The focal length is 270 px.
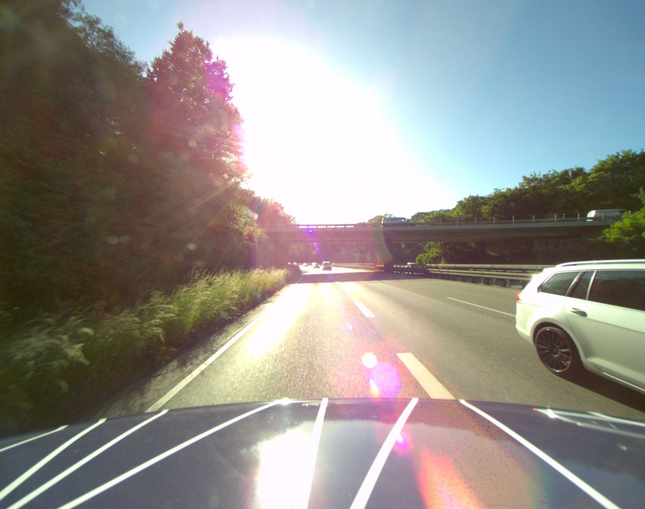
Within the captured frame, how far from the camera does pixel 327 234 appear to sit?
3895 centimetres

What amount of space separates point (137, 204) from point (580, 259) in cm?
3807

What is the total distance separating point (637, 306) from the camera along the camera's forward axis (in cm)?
322

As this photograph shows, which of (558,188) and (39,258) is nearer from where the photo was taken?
(39,258)

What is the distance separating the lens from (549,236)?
3681 centimetres

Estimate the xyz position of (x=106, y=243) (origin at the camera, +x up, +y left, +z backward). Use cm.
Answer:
(31, 638, -794)

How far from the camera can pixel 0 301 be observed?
5.72 meters

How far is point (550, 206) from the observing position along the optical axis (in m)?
46.8

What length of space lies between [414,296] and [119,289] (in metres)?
11.0

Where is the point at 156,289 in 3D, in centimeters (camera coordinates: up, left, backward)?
(-132, 610, -983)

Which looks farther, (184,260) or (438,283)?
(438,283)

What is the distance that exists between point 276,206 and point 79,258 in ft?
217

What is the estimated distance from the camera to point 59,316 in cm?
642

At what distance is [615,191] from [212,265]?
61972 millimetres

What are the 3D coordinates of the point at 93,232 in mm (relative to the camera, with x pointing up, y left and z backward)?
(609, 6372, -7499)

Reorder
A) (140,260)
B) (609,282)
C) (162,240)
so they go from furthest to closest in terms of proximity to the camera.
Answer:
(162,240) → (140,260) → (609,282)

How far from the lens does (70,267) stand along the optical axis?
6574 mm

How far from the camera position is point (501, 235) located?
35.0 m

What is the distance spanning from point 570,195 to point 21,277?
66.3 meters

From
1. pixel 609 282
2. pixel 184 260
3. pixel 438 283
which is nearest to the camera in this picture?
pixel 609 282

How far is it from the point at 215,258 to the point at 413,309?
456 inches

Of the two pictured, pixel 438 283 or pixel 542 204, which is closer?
pixel 438 283

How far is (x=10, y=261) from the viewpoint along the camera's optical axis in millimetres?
5438
